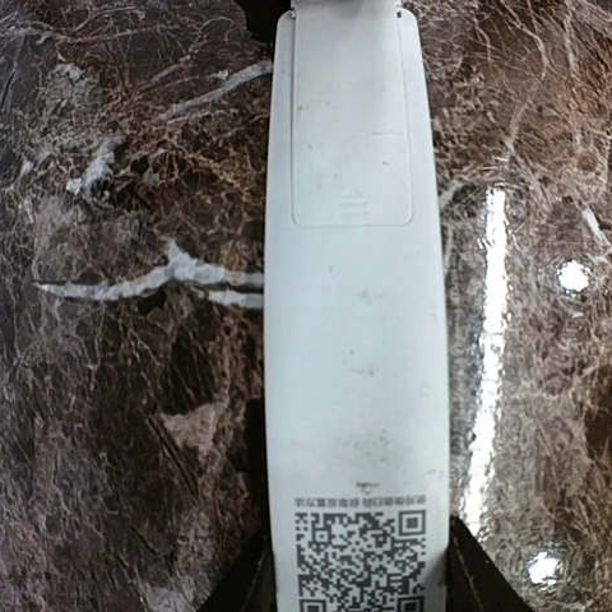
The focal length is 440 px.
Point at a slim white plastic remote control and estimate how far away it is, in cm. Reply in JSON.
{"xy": [357, 420], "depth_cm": 7.9}
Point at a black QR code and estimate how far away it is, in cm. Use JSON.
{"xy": [360, 560], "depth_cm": 7.5}
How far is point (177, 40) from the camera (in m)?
0.115
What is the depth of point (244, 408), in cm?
10.0
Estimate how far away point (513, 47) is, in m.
0.115
